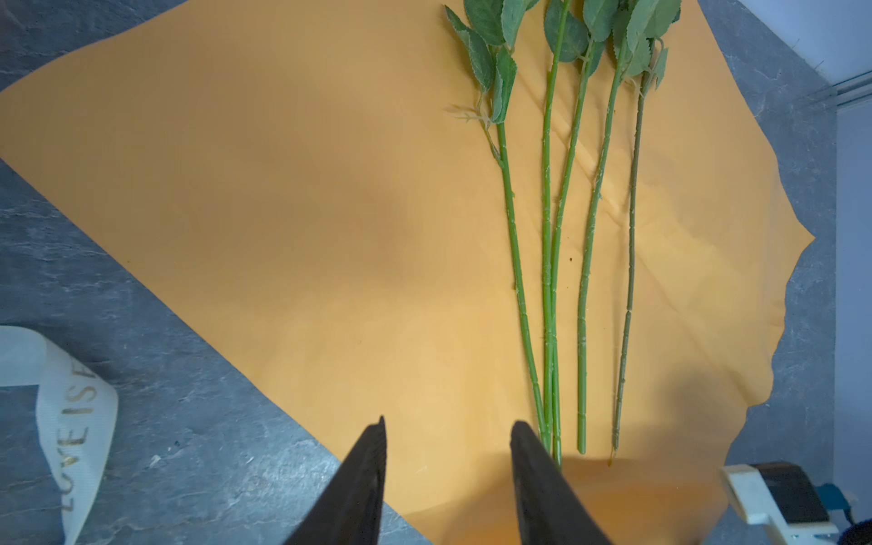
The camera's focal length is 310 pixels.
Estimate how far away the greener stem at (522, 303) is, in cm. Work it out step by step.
Physical size ≈ 22.7 cm
Edge pixels: (498, 124), (540, 429)
Apparent size = √((540 − 498)² + (429 − 124)²) = 308 px
Depth = focal length × physical size ÷ apparent size = 310 × 22.7 ÷ 308 = 22.8 cm
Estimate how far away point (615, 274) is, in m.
0.281
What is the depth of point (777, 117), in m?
0.411
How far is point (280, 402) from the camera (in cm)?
17.7
